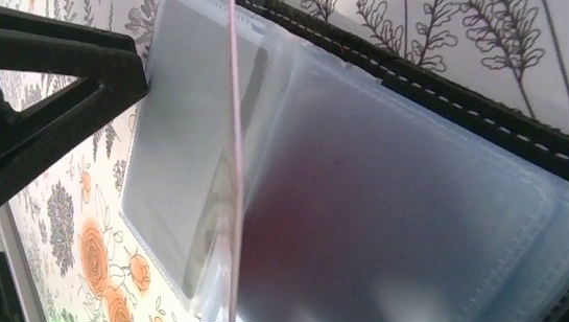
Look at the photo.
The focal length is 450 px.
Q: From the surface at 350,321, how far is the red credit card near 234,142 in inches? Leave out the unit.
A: 2.3
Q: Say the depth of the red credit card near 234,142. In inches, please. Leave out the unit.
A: 5.0
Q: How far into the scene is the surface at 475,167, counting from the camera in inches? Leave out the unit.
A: 3.3
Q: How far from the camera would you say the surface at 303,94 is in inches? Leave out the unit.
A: 4.3
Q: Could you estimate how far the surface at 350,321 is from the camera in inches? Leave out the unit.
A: 3.9
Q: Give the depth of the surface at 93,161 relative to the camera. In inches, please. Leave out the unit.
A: 8.9
